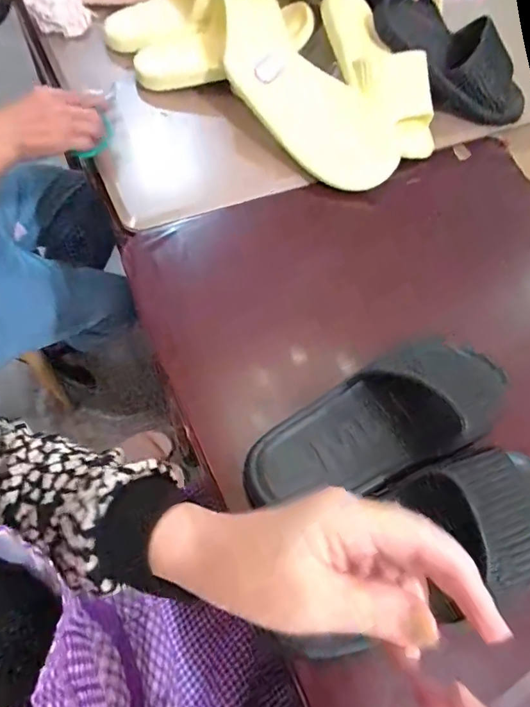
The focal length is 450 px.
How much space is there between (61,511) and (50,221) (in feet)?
2.542

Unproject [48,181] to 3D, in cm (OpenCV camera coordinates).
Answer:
(-39.4, -31.2, 82.2)

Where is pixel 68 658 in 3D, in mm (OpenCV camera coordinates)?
(-110, 170, 256)

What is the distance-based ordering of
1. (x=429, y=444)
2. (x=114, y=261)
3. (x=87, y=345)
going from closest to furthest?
(x=429, y=444) → (x=87, y=345) → (x=114, y=261)

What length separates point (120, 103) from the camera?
66.5 centimetres

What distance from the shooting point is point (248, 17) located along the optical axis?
0.612 metres

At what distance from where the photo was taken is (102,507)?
0.856ft

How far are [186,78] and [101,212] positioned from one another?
0.367 metres

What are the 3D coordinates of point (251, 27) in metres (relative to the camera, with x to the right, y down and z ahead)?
(-0.018, -0.437, 0.605)

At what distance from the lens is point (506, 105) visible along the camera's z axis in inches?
27.00

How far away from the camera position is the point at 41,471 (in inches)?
11.69

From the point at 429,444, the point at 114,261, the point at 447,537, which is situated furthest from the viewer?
the point at 114,261

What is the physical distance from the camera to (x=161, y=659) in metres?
0.453

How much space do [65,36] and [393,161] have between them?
1.845 feet

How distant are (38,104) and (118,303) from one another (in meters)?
0.449

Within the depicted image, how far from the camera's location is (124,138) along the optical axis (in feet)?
2.295

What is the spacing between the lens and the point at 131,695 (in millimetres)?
382

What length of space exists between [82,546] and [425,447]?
0.271 metres

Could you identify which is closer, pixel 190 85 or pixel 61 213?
pixel 190 85

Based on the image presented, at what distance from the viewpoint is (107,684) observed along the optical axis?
366 mm

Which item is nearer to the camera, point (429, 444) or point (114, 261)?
point (429, 444)

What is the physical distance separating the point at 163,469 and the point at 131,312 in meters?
0.664
